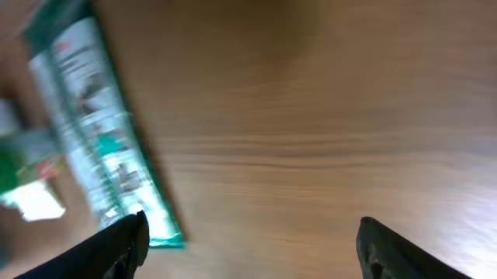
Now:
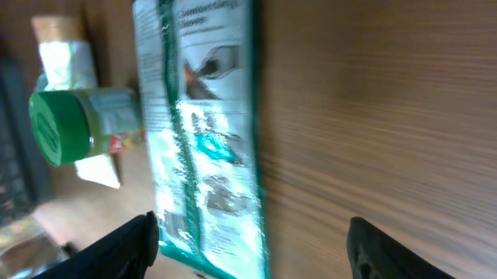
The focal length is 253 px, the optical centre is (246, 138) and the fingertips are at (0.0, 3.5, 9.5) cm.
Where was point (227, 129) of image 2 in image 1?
[113, 127]
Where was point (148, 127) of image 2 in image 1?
[66, 149]
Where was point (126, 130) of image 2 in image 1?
[48, 156]
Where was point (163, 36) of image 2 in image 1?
[54, 80]
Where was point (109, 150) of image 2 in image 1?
[38, 175]
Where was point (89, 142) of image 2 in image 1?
[18, 173]
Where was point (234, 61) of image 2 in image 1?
[101, 83]
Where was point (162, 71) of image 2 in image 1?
[61, 104]
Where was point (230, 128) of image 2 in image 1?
[114, 125]
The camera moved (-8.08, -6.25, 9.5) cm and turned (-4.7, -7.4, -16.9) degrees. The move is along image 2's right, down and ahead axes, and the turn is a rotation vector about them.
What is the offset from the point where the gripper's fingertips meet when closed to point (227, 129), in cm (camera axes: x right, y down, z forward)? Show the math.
Match in image 1: (113, 127)
Lens distortion: small
With the camera's turn undone = (113, 127) rotated by (4.7, 7.4, 16.9) degrees = (162, 75)
Parallax in x = 162 - 227 = -65 px
Pixels from centre = 162 - 246 = -84 px
Depth = (focal length * move right - pixels from centre * move ahead) / parallax = (253 * (-8.08) - (-84) * 9.5) / (-65) = (-2044.24 - (-798)) / (-65) = -1246.24 / (-65) = 19.2 cm
Right of the camera = (x - centre x) * depth / focal length = (227 - 246) * 19.2 / 253 = -1.4 cm
Down from the camera = (y - centre y) * depth / focal length = (129 - 138) * 19.2 / 253 = -0.7 cm
From the fingertips = (right, down, depth) - fingertips = (-1.4, -0.7, 19.2) - (0.0, 3.5, 9.5) = (-1.4, -4.2, 9.7) cm
Between the fingers? no
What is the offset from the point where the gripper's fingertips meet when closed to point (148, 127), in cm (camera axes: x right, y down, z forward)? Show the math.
Match in image 1: (66, 149)
Lens distortion: small
With the camera's turn undone = (66, 149) rotated by (4.7, 7.4, 16.9) degrees = (117, 84)
Parallax in y = 84 - 127 = -43 px
Pixels from centre = 84 - 138 = -54 px
Depth = (focal length * move down - pixels from centre * move ahead) / parallax = (253 * (-6.25) - (-54) * 9.5) / (-43) = (-1581.25 - (-513)) / (-43) = -1068.25 / (-43) = 24.8 cm
Right of the camera = (x - centre x) * depth / focal length = (148 - 246) * 24.8 / 253 = -9.6 cm
Down from the camera = (y - centre y) * depth / focal length = (127 - 138) * 24.8 / 253 = -1.1 cm
From the fingertips = (right, down, depth) - fingertips = (-9.6, -1.1, 24.8) - (0.0, 3.5, 9.5) = (-9.6, -4.6, 15.3) cm
Between the fingers? no
